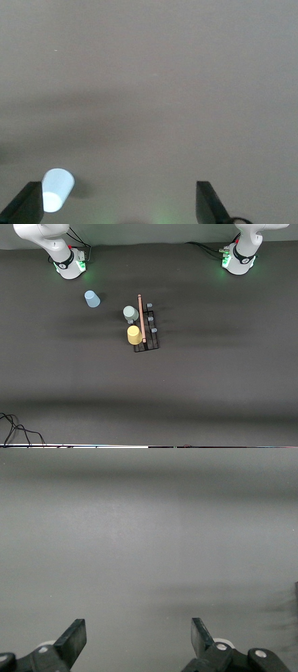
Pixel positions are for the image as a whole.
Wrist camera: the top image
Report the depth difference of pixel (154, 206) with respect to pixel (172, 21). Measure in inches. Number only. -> 7.0
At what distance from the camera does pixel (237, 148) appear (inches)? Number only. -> 26.3
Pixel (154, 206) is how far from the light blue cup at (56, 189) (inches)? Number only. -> 10.5
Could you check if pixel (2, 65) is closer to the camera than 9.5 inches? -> No
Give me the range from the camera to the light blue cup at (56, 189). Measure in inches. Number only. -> 23.7
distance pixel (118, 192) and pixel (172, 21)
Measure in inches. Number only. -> 17.7
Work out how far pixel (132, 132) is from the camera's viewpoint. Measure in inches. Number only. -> 25.0
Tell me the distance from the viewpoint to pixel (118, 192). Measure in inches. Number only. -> 27.4
